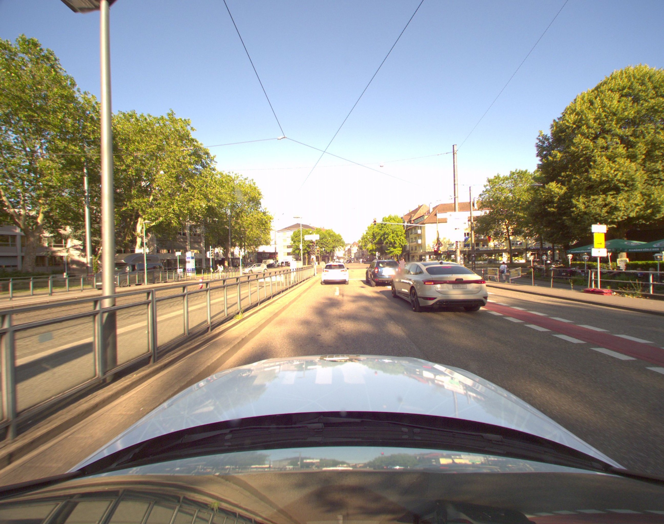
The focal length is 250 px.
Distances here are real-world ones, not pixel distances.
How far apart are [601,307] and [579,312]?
172 cm

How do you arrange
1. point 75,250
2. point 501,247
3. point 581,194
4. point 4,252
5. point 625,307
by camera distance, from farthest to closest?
point 501,247, point 75,250, point 4,252, point 581,194, point 625,307

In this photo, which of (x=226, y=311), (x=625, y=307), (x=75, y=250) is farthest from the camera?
(x=75, y=250)

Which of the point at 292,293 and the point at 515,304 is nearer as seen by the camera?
the point at 515,304

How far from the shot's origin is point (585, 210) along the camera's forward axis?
21547mm

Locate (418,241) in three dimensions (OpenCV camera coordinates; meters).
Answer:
(23.06, -5.17, 70.20)

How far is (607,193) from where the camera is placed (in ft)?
68.8

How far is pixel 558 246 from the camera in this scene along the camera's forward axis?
99.1ft

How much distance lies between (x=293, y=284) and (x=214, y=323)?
26.7 ft

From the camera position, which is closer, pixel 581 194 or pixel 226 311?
pixel 226 311

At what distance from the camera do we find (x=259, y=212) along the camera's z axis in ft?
188

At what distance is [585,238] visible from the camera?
89.8 ft

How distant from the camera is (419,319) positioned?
21.1ft

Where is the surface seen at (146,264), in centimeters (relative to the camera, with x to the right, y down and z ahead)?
(-1371, 28, 1787)

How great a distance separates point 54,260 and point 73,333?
53545 mm

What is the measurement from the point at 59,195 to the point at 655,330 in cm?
4271

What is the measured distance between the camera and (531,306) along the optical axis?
806cm

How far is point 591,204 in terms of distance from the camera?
834 inches

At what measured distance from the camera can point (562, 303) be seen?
878cm

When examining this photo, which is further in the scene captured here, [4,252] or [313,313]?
[4,252]

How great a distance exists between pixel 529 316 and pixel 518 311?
0.71m

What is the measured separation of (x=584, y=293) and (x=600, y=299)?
1949mm

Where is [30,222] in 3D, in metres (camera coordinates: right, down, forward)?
(-30.14, -3.64, 24.42)
